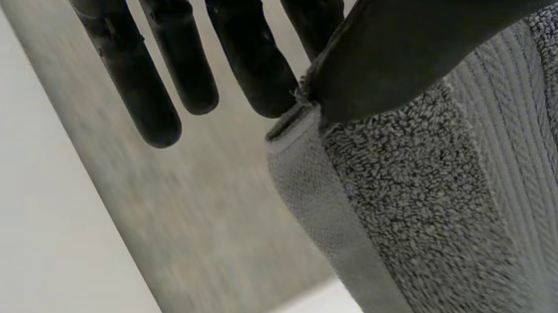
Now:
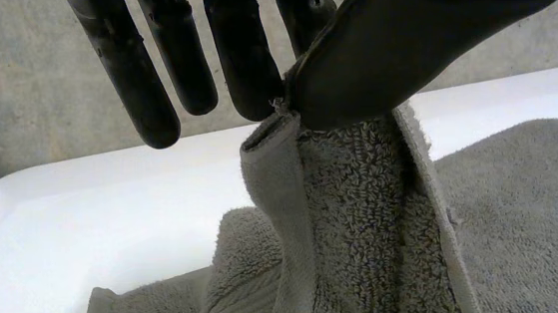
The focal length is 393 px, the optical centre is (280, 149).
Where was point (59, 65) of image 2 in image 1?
[217, 246]
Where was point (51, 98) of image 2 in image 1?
[217, 277]
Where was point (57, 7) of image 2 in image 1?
[206, 199]
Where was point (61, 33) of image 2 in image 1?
[213, 219]
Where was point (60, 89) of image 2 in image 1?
[222, 266]
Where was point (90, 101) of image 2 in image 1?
[249, 269]
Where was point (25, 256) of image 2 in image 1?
out of view
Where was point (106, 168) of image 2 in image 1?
out of view
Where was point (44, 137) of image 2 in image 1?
out of view
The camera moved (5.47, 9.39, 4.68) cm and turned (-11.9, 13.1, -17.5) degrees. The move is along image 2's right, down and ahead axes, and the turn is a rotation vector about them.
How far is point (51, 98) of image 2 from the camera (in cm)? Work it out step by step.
Match in image 1: (217, 277)
Lens distortion: small
Corrected for the turn = (217, 277) rotated by (11.9, -13.1, 17.5) degrees = (100, 159)
Parallax in y = 159 - 98 = 61 px
Pixels from centre = 159 - 149 = 10 px
Depth = (focal length * move down - pixels from centre * move ahead) / parallax = (393 * 9.39 - 10 * 4.68) / 61 = (3690.27 - 46.8) / 61 = 3643.47 / 61 = 59.7 cm
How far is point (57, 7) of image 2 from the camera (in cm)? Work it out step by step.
Match in image 1: (206, 199)
Lens distortion: small
Corrected for the turn = (206, 199) rotated by (11.9, -13.1, 17.5) degrees = (108, 78)
Parallax in y = 78 - 7 = 71 px
Pixels from centre = 78 - 149 = -71 px
Depth = (focal length * move down - pixels from centre * move ahead) / parallax = (393 * 9.39 - (-71) * 4.68) / 71 = (3690.27 - (-332.28)) / 71 = 4022.55 / 71 = 56.7 cm
